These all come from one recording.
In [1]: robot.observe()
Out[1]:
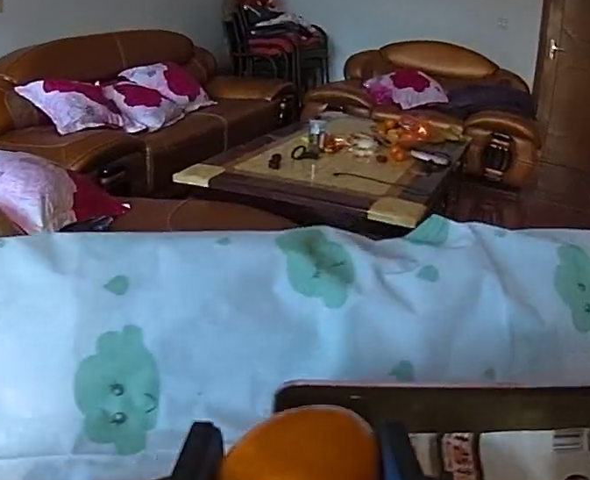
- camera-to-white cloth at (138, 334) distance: 259 mm
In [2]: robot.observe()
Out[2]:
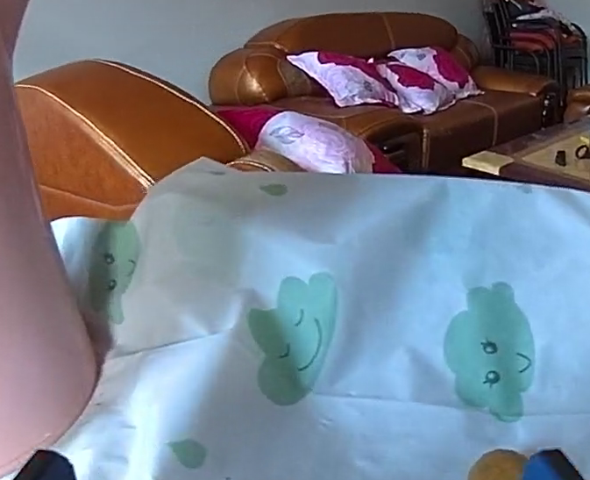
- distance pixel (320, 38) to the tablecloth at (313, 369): 2667 mm
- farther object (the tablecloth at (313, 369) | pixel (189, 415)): the tablecloth at (313, 369)
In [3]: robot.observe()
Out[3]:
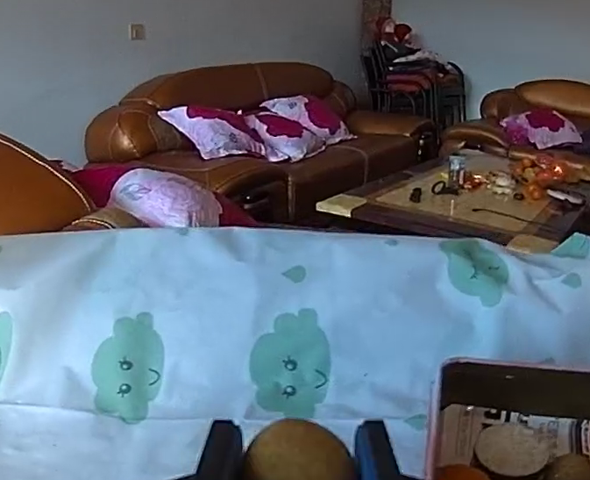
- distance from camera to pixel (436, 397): 207 mm
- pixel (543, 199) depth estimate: 1850 mm
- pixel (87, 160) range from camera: 2563 mm
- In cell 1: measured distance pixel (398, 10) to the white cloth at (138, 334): 4327 mm
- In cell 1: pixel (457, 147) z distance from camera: 2248 mm
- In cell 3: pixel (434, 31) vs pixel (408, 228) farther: pixel (434, 31)
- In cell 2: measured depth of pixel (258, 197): 282 mm
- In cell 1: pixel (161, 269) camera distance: 280 mm
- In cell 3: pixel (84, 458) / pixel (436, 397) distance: 171 mm
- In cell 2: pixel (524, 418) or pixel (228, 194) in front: pixel (524, 418)
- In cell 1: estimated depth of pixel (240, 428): 248 mm
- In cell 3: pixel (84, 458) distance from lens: 236 mm
